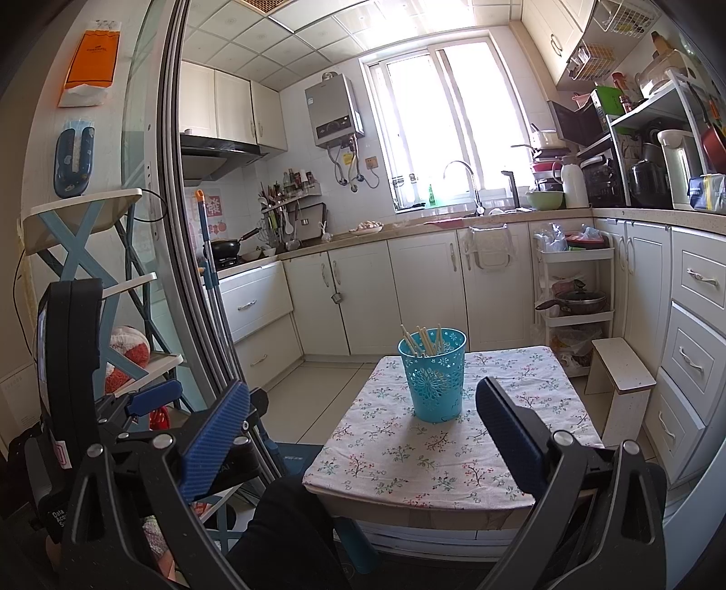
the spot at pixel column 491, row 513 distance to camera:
0.28 meters.
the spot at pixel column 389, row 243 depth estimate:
1.44 meters.
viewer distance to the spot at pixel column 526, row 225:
1.13 meters.
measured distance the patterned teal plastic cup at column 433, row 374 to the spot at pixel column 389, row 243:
1.07 meters.
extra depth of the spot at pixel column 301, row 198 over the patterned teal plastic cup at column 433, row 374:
1.51 meters.
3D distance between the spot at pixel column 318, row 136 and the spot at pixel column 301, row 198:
0.49 meters.
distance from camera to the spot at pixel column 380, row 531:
0.62 meters.
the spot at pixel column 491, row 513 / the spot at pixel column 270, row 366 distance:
1.52 meters.
